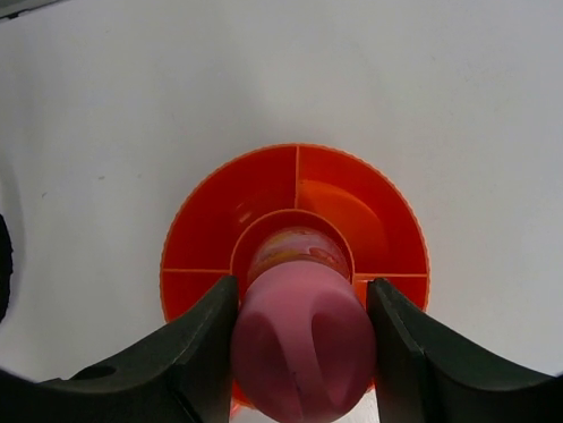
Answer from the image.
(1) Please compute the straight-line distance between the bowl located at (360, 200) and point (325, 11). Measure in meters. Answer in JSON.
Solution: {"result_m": 0.200}
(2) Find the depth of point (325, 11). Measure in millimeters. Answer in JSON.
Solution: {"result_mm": 381}
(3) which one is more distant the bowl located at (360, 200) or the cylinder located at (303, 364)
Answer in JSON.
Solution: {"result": "bowl"}
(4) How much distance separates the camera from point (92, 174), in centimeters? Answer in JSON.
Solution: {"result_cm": 36.4}
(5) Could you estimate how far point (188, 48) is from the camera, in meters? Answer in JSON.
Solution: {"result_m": 0.382}
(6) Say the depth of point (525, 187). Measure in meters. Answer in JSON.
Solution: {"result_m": 0.341}
